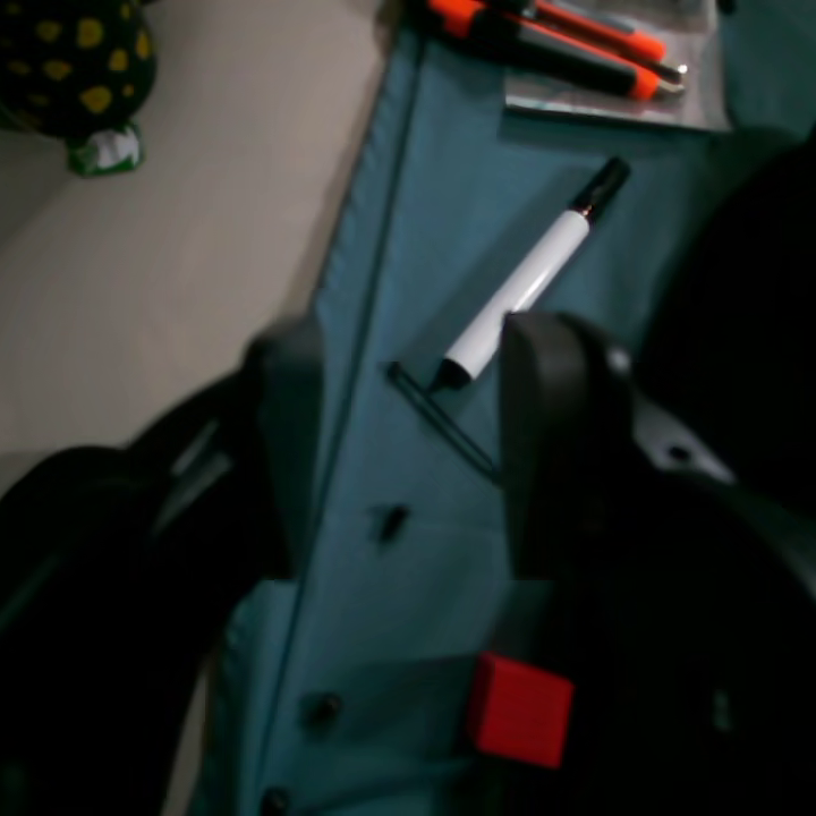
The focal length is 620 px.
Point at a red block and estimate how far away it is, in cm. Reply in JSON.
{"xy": [519, 710], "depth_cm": 22.2}
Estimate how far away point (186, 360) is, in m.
0.26
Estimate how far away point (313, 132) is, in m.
0.29
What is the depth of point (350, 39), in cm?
30.6
